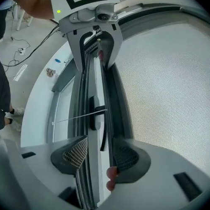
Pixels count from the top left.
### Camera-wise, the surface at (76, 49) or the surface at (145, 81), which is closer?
Should be the surface at (76, 49).

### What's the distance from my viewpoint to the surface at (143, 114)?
That's 0.15 m.

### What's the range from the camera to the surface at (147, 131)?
0.14 m from the camera.

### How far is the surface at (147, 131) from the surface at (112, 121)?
That's roughly 0.10 m.

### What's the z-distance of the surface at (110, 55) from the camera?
The depth is 0.12 m.

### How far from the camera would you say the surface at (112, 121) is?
About 0.12 m.

